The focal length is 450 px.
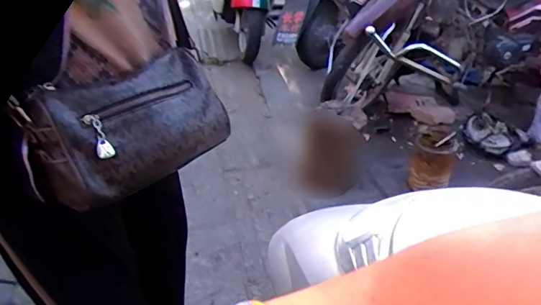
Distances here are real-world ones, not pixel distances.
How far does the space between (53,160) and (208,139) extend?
0.19 meters

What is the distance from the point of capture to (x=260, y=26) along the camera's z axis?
2834mm

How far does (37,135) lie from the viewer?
50.1 centimetres

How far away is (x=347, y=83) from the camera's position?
212.8 cm

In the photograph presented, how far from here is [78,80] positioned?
536 millimetres

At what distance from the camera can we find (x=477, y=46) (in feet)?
7.06

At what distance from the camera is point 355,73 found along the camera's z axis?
2.06m

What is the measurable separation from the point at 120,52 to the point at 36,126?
0.14 meters

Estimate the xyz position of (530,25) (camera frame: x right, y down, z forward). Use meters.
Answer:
(1.228, -0.600, 2.127)

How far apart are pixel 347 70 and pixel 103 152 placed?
163.9 centimetres

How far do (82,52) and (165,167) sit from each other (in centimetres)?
16.7

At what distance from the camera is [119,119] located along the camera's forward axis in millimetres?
523

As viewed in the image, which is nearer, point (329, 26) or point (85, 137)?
point (85, 137)

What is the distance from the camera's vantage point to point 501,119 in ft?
6.83

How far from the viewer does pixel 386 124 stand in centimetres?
225.9

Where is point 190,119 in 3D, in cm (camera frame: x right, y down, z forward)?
(-10.1, -4.1, 56.5)

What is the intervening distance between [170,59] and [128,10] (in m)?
0.08

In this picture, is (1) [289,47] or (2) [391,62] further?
(1) [289,47]

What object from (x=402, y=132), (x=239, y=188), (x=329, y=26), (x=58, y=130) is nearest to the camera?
(x=58, y=130)

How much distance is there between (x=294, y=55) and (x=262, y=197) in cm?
122.5

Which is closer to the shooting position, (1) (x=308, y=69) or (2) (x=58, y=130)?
(2) (x=58, y=130)

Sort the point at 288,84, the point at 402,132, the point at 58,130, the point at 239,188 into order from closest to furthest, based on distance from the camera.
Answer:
the point at 58,130
the point at 239,188
the point at 402,132
the point at 288,84

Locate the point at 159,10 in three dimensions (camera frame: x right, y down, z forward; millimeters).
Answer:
(-152, -195, 618)
